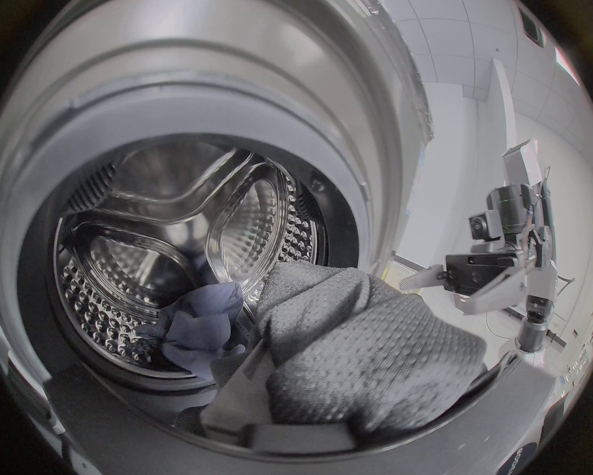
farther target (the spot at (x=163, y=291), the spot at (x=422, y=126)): The spot at (x=163, y=291)
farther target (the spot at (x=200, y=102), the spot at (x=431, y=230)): The spot at (x=431, y=230)
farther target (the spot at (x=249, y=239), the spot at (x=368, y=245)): The spot at (x=249, y=239)
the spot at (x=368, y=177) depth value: 12.6 centimetres
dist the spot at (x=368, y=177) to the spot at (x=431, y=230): 249.2 centimetres
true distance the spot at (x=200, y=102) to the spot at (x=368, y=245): 16.6 centimetres
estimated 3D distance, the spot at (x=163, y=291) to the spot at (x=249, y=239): 27.2 centimetres
